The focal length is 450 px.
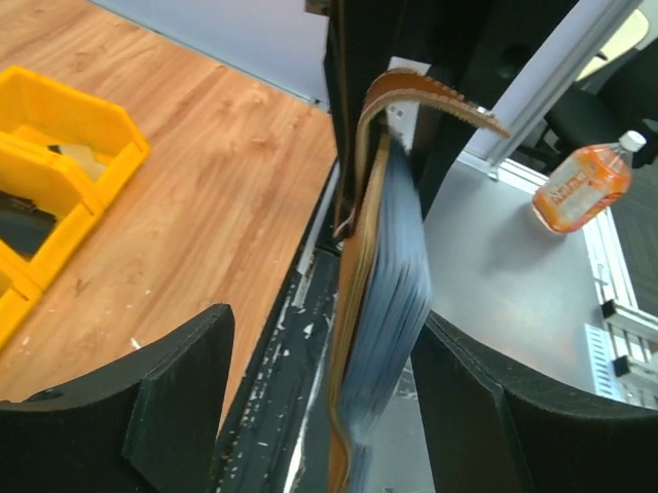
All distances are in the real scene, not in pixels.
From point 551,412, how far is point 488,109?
0.313 feet

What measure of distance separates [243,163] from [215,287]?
22.5 centimetres

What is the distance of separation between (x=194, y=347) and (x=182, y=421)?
1.7 cm

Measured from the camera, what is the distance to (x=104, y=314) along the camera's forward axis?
0.47m

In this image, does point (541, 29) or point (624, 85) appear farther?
point (624, 85)

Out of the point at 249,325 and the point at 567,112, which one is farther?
the point at 567,112

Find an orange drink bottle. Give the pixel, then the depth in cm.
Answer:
(584, 185), 76.0 cm

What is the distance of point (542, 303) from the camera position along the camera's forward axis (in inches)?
28.38

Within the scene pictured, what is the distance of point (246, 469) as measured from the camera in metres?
0.43

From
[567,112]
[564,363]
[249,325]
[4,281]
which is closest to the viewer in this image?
[4,281]

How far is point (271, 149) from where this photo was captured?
716 millimetres

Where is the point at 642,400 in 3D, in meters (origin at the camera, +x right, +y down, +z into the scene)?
(0.466, 0.229, 0.665)

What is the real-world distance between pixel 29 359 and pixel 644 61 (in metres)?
2.86

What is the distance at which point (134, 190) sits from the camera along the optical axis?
0.58 meters

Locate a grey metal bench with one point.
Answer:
(511,278)

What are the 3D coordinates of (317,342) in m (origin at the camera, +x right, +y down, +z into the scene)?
(-0.015, 0.116, 0.535)

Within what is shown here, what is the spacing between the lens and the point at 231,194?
630 mm

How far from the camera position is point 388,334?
0.11 metres

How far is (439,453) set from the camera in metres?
0.11
